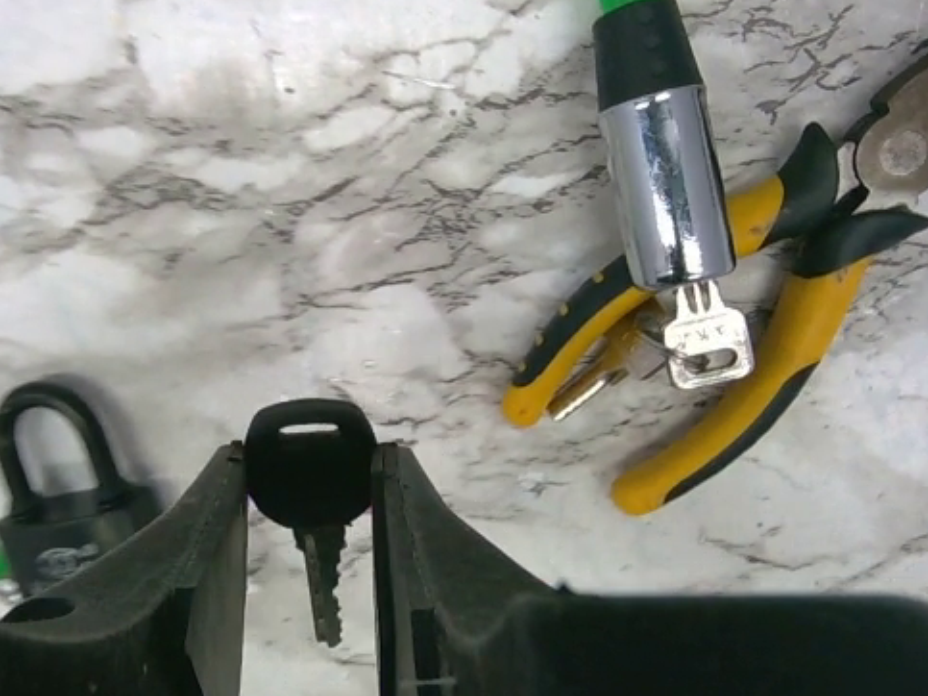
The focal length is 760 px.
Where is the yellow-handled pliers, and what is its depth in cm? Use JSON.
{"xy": [902, 147], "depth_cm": 15.8}
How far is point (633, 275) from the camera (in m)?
0.17
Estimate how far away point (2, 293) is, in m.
0.23
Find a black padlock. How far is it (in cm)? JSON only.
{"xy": [52, 535], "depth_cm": 22.9}
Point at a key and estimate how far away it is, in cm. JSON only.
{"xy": [706, 339], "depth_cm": 16.7}
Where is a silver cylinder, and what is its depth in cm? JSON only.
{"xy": [659, 133], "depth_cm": 15.1}
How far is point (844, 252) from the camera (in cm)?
16.4
